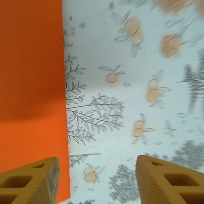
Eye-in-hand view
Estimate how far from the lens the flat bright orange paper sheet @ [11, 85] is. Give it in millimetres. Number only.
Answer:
113
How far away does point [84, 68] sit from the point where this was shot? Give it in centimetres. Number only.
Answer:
12.8
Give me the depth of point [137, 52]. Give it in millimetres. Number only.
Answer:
138
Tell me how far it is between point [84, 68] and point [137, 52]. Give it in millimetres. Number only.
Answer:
46
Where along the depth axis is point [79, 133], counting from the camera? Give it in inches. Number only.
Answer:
5.6
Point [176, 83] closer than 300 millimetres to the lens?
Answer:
yes
